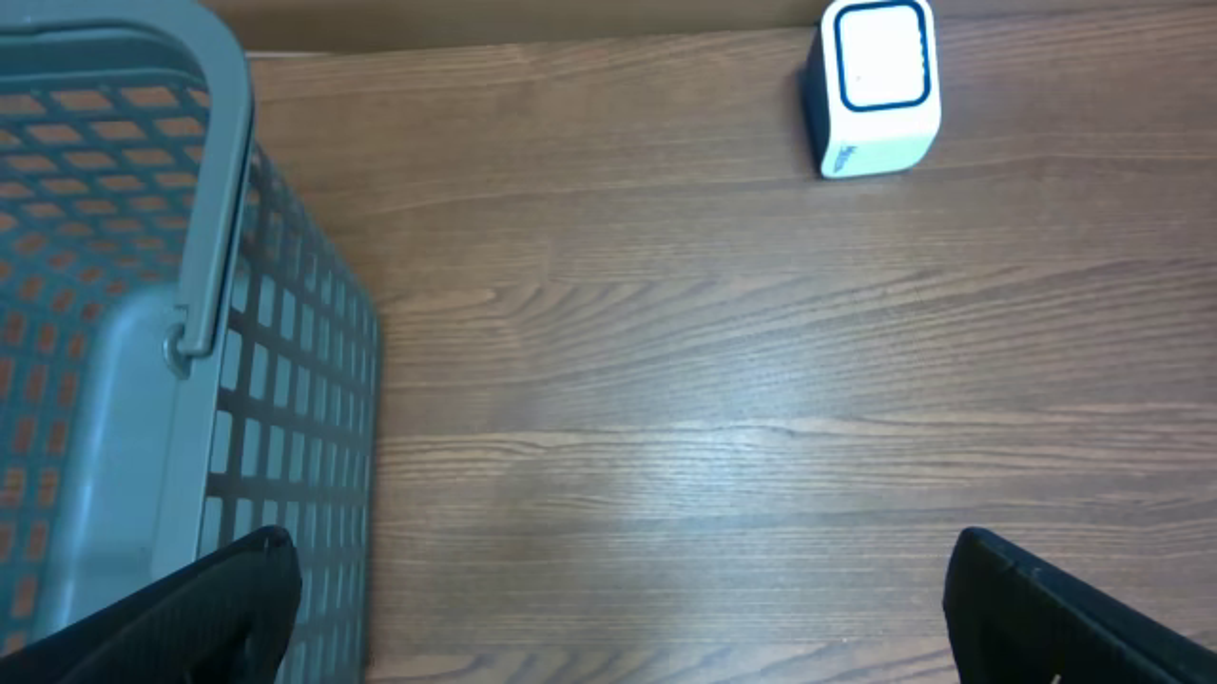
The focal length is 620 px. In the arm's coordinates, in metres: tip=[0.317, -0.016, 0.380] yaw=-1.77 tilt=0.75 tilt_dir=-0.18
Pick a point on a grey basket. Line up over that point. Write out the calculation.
Grey basket: at (193, 329)
Going straight down, the gripper lands at: (617, 536)
Offset right in the picture ≈ -0.157 m
Offset up in the picture ≈ 0.074 m
Picture right, in the arm's axes = (cos(yaw), sin(yaw)) = (cos(-1.77), sin(-1.77)) = (-0.198, -0.980)
Picture up, in the arm's axes = (-sin(yaw), cos(yaw)) = (0.980, -0.198)
Move = offset right × picture right + offset up × picture up = -0.157 × (-0.198, -0.980) + 0.074 × (0.980, -0.198) = (0.104, 0.139) m
New position = tip + move = (0.317, -0.016) + (0.104, 0.139) = (0.421, 0.123) m
Distance to move = √(0.104² + 0.139²) = 0.174 m
Already lined up (within 0.02 m)? 0.174 ≥ 0.02, so no
